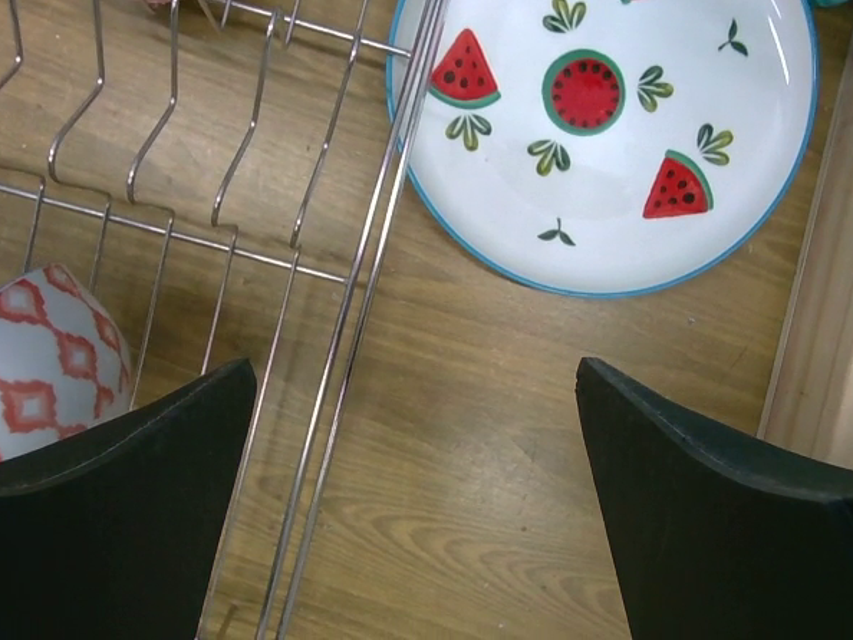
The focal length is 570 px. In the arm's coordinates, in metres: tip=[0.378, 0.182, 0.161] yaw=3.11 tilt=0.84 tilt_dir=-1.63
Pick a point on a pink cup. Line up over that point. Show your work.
Pink cup: pixel (50, 353)
Spot straight below the gripper: (417, 327)
Error right in the image ≈ -0.111 m
Error up in the image ≈ 0.003 m
Image right, in the arm's axes = (cos(yaw), sin(yaw)) = (cos(3.11), sin(3.11)) = (-1.000, 0.032)
Image up, in the arm's axes = (-sin(yaw), cos(yaw)) = (-0.032, -1.000)
Move = error right * image right + error up * image up = -0.111 * (-1.000, 0.032) + 0.003 * (-0.032, -1.000) = (0.111, -0.007) m
Target = tip + move = (0.378, 0.182) + (0.111, -0.007) = (0.489, 0.175) m
Distance to move = sqrt(0.111^2 + (-0.007)^2) = 0.111 m
Lined up already (within 0.02 m)? 0.111 >= 0.02, so no
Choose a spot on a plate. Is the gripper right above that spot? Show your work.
Plate: pixel (619, 105)
Spot straight below the gripper: (417, 327)
Error right in the image ≈ 0.103 m
Error up in the image ≈ 0.111 m
Image right, in the arm's axes = (cos(yaw), sin(yaw)) = (cos(3.11), sin(3.11)) = (-1.000, 0.032)
Image up, in the arm's axes = (-sin(yaw), cos(yaw)) = (-0.032, -1.000)
Move = error right * image right + error up * image up = 0.103 * (-1.000, 0.032) + 0.111 * (-0.032, -1.000) = (-0.107, -0.108) m
Target = tip + move = (0.378, 0.182) + (-0.107, -0.108) = (0.271, 0.074) m
Distance to move = sqrt((-0.107)^2 + (-0.108)^2) = 0.152 m
Lined up (within 0.02 m)? 0.152 >= 0.02, so no
